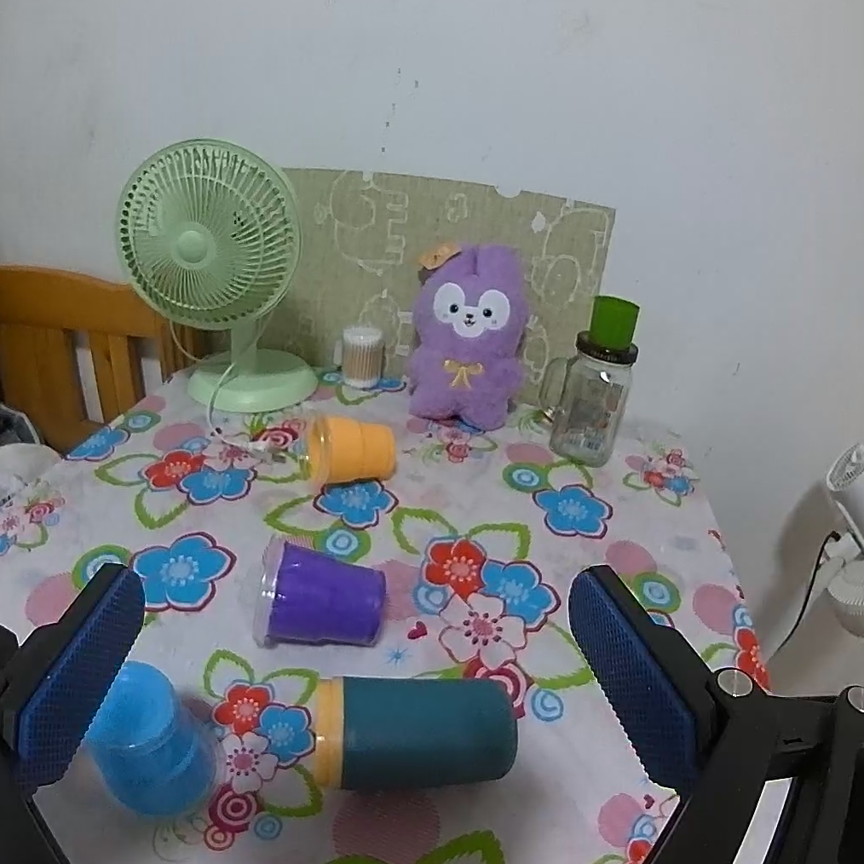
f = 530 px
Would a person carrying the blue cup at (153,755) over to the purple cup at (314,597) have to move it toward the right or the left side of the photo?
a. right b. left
a
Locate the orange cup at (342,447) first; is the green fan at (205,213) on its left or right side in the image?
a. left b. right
a
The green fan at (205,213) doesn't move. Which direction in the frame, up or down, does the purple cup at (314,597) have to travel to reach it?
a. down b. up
b
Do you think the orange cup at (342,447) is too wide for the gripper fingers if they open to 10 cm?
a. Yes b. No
b
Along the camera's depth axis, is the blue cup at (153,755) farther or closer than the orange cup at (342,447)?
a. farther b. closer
b
